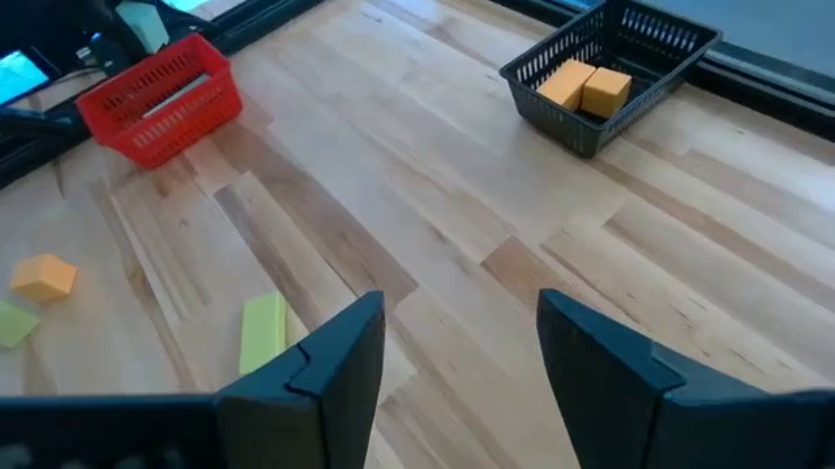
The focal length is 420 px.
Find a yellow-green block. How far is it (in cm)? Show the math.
Location: (265, 310)
Endpoints: (241, 333), (284, 335)
Apparent size = √((284 − 241)² + (335 − 333)²) = 43 px
Physical size ≈ 3.4 cm
Depth = focal length × physical size / apparent size = 420 × 3.4 / 43 = 33.2 cm
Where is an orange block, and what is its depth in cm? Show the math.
Location: (45, 274)
Endpoints: (36, 301), (52, 254)
Apparent size = √((52 − 36)² + (301 − 254)²) = 50 px
Physical size ≈ 4.4 cm
Depth = focal length × physical size / apparent size = 420 × 4.4 / 50 = 37.0 cm
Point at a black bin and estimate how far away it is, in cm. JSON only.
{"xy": [628, 38], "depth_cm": 42.0}
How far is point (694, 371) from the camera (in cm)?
6.3
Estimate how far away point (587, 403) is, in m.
0.078
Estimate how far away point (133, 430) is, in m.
0.036
